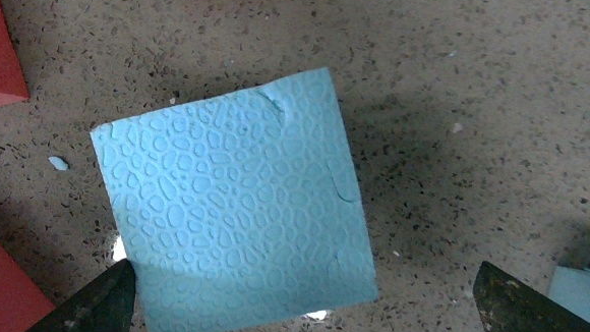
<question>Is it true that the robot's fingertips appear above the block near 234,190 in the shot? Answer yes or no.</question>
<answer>no</answer>
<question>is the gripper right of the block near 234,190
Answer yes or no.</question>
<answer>yes</answer>
